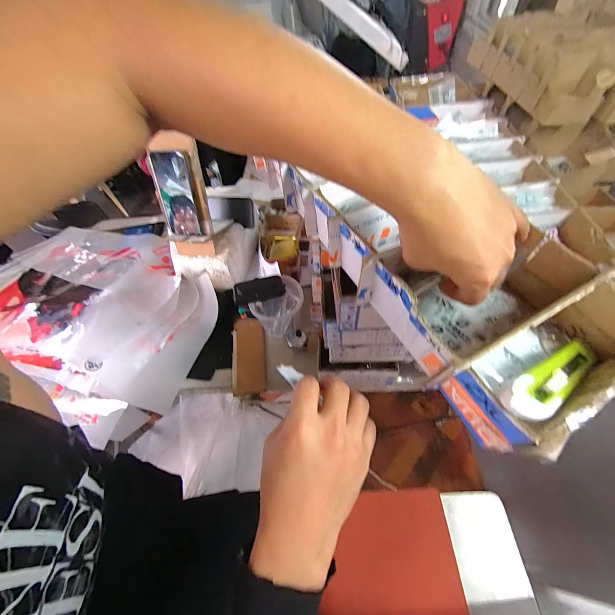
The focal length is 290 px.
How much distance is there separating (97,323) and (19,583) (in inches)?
20.01

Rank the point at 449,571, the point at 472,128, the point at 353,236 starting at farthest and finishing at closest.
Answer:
the point at 472,128 > the point at 449,571 > the point at 353,236

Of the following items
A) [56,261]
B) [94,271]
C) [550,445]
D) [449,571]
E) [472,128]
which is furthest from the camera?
[56,261]

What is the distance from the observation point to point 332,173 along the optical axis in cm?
20.6

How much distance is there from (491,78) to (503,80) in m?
0.038

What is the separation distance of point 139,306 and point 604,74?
90.3 cm

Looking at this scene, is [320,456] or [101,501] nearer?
[320,456]

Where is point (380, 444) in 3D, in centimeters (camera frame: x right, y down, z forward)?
(32.6, 61.3, 129.3)

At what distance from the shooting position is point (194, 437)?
1.283m

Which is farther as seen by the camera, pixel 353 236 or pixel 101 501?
pixel 101 501

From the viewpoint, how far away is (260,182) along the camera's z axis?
1.158m

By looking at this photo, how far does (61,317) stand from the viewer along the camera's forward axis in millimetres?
672

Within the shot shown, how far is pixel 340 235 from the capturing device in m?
0.322

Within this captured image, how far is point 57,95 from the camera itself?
16.4 centimetres

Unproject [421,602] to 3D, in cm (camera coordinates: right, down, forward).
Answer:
(12.5, 32.3, 31.3)

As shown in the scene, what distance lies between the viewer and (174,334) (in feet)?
2.119

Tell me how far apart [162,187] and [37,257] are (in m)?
0.571

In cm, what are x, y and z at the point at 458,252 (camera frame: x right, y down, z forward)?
(10.8, -3.9, 20.9)

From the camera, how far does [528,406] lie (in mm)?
188

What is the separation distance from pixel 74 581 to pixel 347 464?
305mm

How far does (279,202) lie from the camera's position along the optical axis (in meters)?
0.921

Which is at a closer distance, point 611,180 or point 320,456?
point 320,456

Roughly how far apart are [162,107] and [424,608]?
52.6 centimetres
